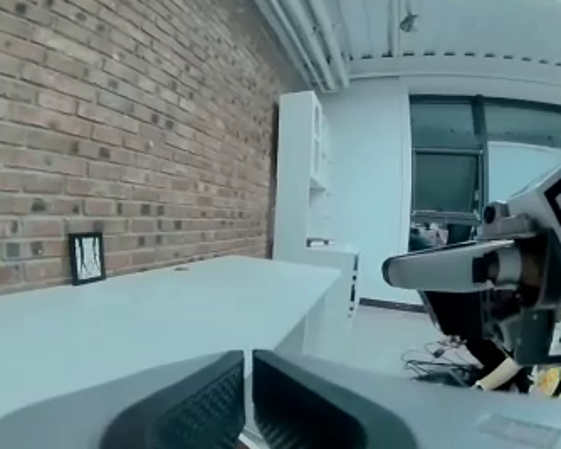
**Estimate the distance from the camera to pixel (311, 338).**
Depth: 0.982m.

**So how far away from us is pixel (328, 192) in this picture?**
2.612m, roughly.

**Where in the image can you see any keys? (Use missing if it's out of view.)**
missing

